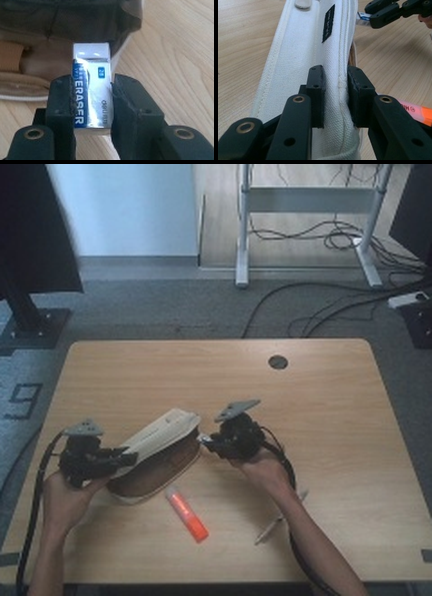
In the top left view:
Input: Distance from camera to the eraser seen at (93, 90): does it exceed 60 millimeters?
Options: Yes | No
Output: Yes
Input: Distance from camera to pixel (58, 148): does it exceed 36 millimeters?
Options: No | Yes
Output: Yes
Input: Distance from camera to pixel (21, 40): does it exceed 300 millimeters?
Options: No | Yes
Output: No
